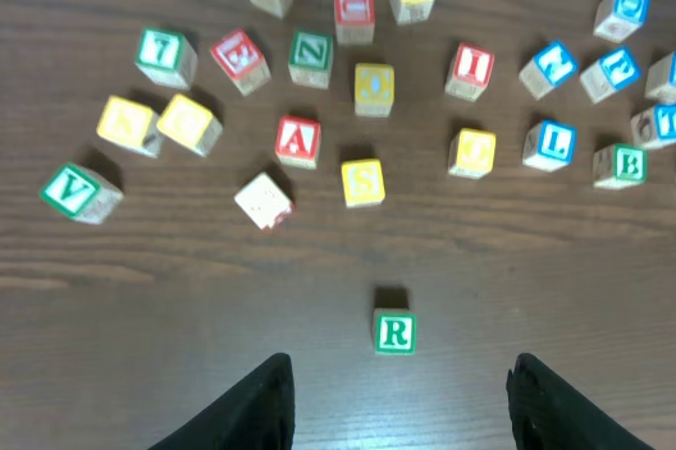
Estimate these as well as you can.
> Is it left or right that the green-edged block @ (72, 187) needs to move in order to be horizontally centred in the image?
right
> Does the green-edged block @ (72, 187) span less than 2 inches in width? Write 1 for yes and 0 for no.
1
